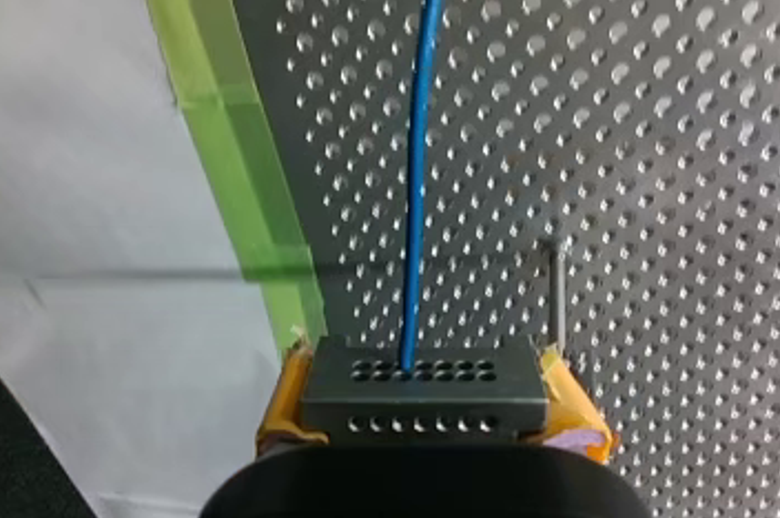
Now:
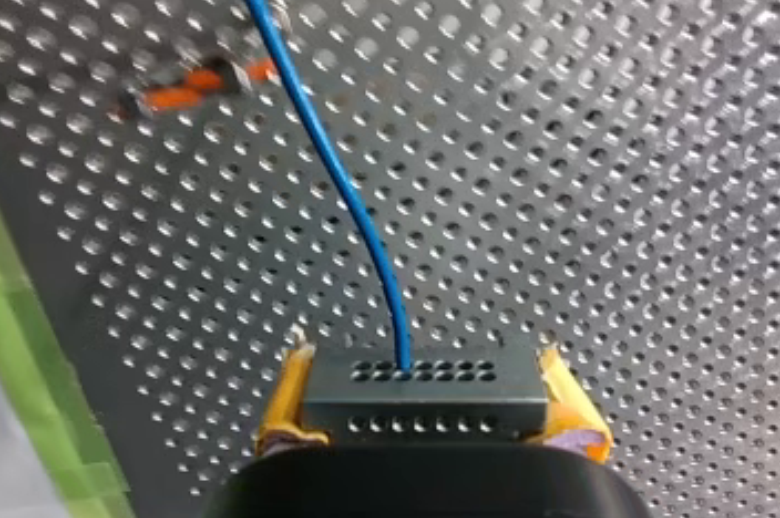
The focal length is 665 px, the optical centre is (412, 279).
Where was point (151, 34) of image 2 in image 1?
[469, 250]
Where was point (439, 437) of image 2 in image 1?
on the gripper
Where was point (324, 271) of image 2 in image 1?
hidden
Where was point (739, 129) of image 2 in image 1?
out of view
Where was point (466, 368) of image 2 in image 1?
on the gripper
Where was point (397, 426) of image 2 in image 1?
moved
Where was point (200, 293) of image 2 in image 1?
hidden
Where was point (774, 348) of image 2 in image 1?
out of view
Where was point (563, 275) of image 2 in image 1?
[760, 464]
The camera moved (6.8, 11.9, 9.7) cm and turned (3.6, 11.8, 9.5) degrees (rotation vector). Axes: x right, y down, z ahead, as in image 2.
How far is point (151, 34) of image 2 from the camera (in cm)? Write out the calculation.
In image 1: (469, 250)
Lens distortion: small
With the camera's turn undone = (469, 250) rotated by (-3.6, -11.8, -9.5) degrees = (330, 294)
Disparity in y = 294 − 34 = 260 px
Pixels from centre = 294 − 279 = 15 px
Depth = (focal length × move down − pixels from centre × move ahead) / disparity = (665 × 11.9 − 15 × 9.7) / 260 = (7913.5 − 145.5) / 260 = 7768 / 260 = 29.9 cm
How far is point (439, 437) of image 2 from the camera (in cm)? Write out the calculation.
In image 1: it moves with the camera, so can't triangulate
Depth ≈ 11.3 cm
